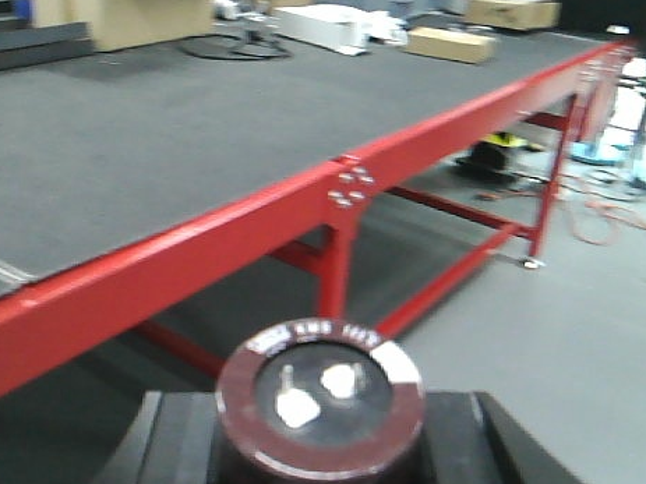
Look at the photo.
### I'd like the distance from the camera to the dark cylindrical capacitor at pixel x=321, y=396. Give it in centimeters. No need to be exact. Tell me briefly.
10 cm from the camera.

### Tell me which of the surface at x=140, y=381 and the surface at x=49, y=216 is more distant from the lens. Tell me briefly.
Looks like the surface at x=140, y=381.

### What distance is the surface at x=321, y=215 from the camera at in centimeters? No need to be exact. Tell me briefly.
Around 117 cm.

### Looking at this photo, is the surface at x=406, y=278 or the surface at x=175, y=366 farther from where the picture was taken? Tell me briefly.
I think the surface at x=406, y=278.

### the depth at the surface at x=606, y=42 in centimeters? No need to be exact. Tell me briefly.
The surface at x=606, y=42 sits about 245 cm away.

### Less than 100 cm between the lens and the surface at x=452, y=138? (Y/N)
N

